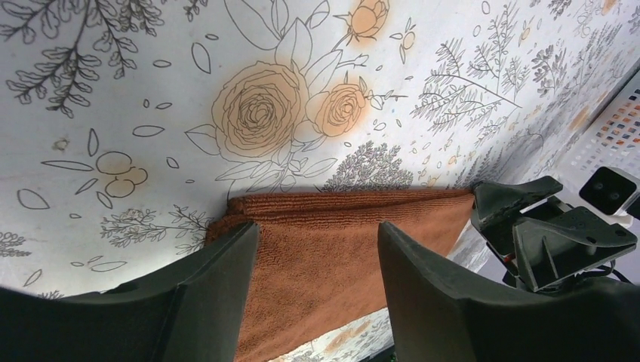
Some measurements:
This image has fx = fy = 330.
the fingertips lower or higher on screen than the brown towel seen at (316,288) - higher
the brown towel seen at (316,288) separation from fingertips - 8 cm
